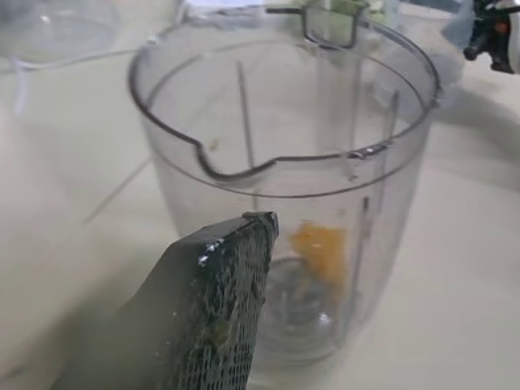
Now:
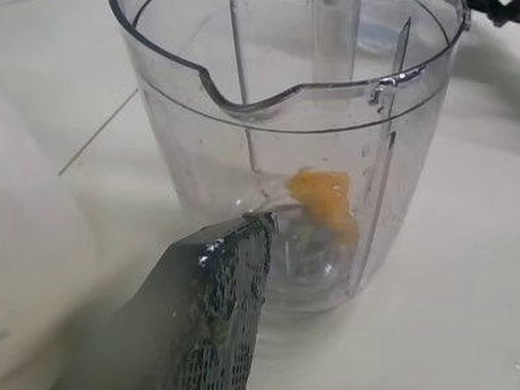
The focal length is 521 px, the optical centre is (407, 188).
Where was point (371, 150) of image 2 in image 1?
[347, 213]
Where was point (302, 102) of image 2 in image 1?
[281, 172]
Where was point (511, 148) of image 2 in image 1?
[510, 208]
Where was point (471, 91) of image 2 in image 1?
[475, 152]
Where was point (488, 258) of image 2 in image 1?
[480, 314]
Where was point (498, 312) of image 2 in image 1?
[486, 368]
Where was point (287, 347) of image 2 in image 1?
out of view
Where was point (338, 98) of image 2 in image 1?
[313, 169]
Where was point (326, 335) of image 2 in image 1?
[318, 383]
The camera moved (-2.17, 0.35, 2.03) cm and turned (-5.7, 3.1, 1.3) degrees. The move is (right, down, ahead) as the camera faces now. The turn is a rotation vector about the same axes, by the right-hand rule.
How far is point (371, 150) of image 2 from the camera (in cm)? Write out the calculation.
Same point in image 1: (347, 213)
Lens distortion: small
Corrected for the turn = (347, 213) rotated by (5.7, -3.1, -1.3) degrees = (318, 163)
Shift in x = 318 - 371 = -53 px
Pixels from centre = 318 - 407 = -89 px
Depth = (focal length * move right - pixels from centre * move ahead) / shift = (521 * (-2.17) - (-89) * 2.03) / (-53) = (-1130.57 - (-180.67)) / (-53) = -949.9 / (-53) = 17.9 cm
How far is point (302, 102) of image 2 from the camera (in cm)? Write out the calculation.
Same point in image 1: (281, 172)
Lens distortion: small
Corrected for the turn = (281, 172) rotated by (5.7, -3.1, -1.3) degrees = (249, 122)
Shift in x = 249 - 302 = -53 px
Pixels from centre = 249 - 407 = -158 px
Depth = (focal length * move right - pixels from centre * move ahead) / shift = (521 * (-2.17) - (-158) * 2.03) / (-53) = (-1130.57 - (-320.74)) / (-53) = -809.83 / (-53) = 15.3 cm
